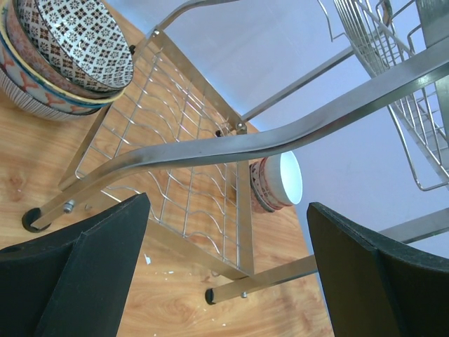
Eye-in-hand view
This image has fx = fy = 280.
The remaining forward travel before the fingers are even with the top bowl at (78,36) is 8.8 inches.
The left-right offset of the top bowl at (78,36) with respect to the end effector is 6.7 inches to the left.
